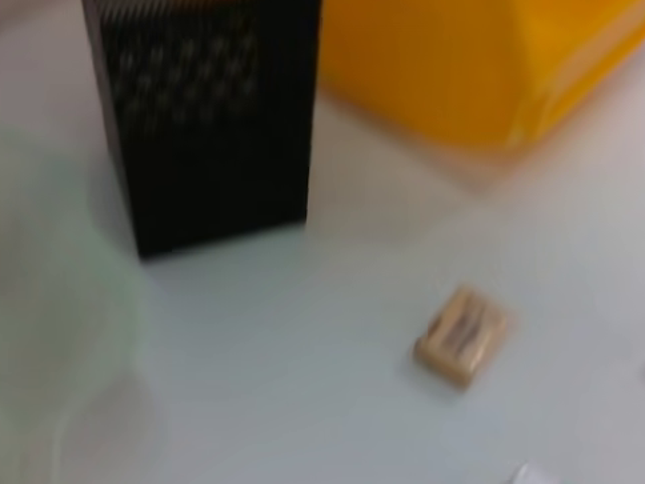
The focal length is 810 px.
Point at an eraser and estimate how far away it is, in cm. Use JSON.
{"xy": [460, 335], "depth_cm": 28.4}
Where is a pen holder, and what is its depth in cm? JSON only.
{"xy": [205, 98], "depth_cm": 27.0}
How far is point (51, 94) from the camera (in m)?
0.388
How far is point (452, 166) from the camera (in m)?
0.357
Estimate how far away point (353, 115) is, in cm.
37.8
